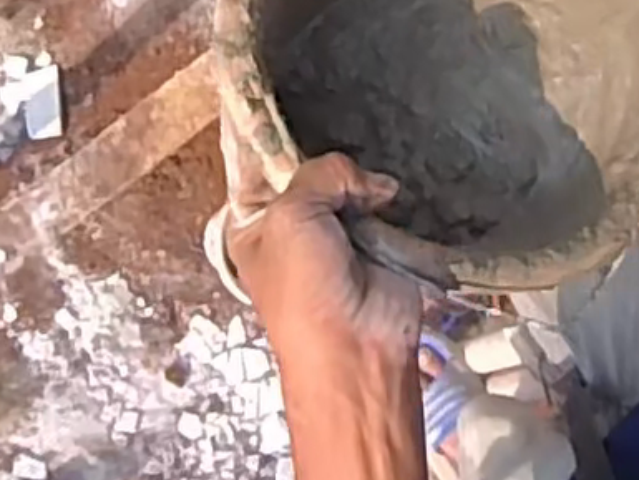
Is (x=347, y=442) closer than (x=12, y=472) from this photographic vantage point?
Yes

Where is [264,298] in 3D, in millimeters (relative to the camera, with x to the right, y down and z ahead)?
(-24, 25, 475)

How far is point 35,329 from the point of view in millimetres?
2274

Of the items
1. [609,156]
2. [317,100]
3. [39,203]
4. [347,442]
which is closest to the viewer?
[347,442]

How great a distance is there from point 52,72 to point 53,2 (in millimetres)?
157

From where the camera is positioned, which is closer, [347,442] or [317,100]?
[347,442]

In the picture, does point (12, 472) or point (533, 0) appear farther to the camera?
point (12, 472)

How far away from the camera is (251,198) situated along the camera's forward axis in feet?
1.666

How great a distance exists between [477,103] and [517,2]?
65 millimetres

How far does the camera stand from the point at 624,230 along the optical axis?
536mm

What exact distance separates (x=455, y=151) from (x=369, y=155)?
0.172ft

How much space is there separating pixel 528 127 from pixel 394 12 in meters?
0.110

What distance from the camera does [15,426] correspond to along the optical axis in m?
2.311

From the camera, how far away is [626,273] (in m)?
0.717

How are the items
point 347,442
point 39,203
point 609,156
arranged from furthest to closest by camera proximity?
point 39,203, point 609,156, point 347,442

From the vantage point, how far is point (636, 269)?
2.334ft

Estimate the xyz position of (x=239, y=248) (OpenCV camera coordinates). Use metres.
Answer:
(-0.037, 0.004, 0.498)

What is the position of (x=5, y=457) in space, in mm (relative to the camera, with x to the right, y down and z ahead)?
(-667, 462, 2324)

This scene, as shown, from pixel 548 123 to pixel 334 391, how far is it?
23.8 cm

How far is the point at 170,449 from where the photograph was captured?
7.675 feet

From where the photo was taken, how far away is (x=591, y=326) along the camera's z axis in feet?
2.466

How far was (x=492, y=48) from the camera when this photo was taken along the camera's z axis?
2.076 feet

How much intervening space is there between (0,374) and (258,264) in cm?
195.6
